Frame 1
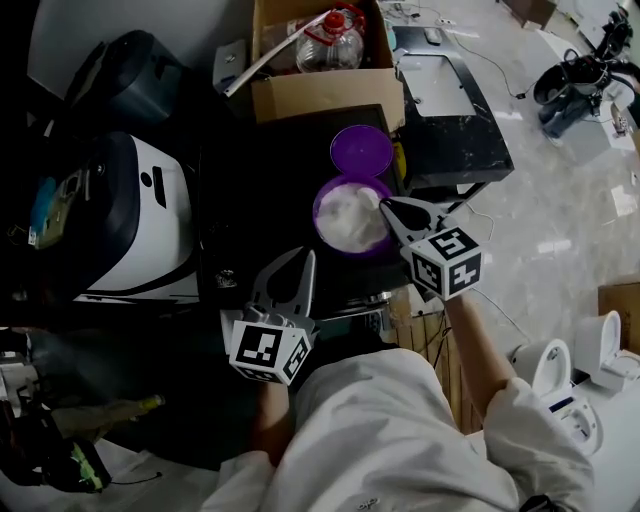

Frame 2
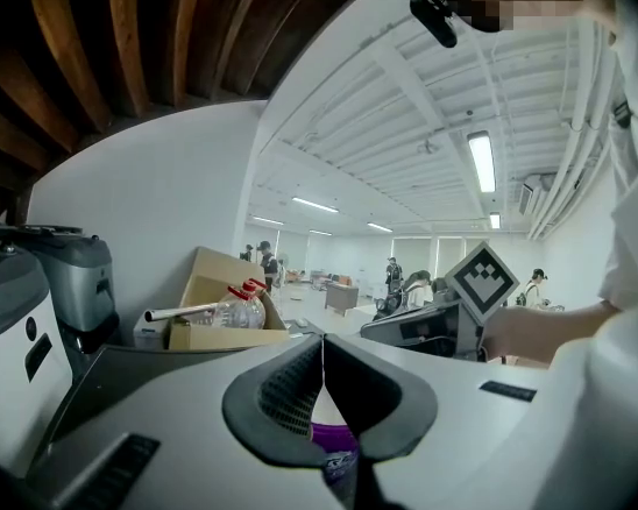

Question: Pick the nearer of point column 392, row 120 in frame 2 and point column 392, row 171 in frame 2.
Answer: point column 392, row 120 in frame 2

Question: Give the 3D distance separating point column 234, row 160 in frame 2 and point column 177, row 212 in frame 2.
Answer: ~0.61 meters

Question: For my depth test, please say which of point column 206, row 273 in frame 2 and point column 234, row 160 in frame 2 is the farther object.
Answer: point column 234, row 160 in frame 2

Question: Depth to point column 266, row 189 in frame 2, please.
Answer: ~3.94 meters

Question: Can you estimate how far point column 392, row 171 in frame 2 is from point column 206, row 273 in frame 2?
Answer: ~2.80 meters

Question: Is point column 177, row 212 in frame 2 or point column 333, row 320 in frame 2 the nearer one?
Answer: point column 177, row 212 in frame 2

